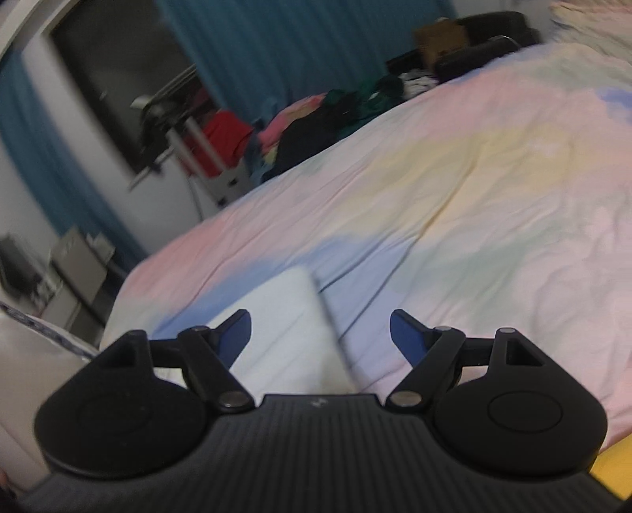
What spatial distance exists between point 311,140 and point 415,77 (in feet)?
2.68

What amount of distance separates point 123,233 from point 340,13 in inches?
83.42

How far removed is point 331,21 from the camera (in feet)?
4.50

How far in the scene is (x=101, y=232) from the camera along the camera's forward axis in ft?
5.80

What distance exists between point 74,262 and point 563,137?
1980mm

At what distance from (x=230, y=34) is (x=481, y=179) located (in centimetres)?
164.8

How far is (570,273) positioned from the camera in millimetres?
214

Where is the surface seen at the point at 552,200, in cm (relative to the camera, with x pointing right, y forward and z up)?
(28.2, 27.7, 6.0)

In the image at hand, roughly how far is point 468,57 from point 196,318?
4.287ft

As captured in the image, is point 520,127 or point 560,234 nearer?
point 560,234

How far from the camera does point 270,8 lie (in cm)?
126.4

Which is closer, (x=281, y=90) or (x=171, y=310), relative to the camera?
(x=171, y=310)

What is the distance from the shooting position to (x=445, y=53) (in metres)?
1.29

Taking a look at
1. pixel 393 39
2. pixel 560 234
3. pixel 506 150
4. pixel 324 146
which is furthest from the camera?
pixel 393 39

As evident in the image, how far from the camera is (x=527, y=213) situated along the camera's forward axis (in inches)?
11.38

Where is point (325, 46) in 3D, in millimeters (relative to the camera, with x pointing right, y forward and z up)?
(17, 1457, 1210)

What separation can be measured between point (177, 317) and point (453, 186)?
519 mm

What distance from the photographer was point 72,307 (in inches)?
45.62

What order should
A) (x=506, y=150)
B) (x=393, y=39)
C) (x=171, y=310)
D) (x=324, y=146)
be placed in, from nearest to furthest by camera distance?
(x=506, y=150) < (x=171, y=310) < (x=324, y=146) < (x=393, y=39)

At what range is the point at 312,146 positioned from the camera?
1165 mm

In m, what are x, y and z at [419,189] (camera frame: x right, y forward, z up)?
(0.145, 0.420, 0.090)

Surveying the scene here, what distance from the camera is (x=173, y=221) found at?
1.93 m

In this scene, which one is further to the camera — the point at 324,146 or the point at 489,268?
the point at 324,146
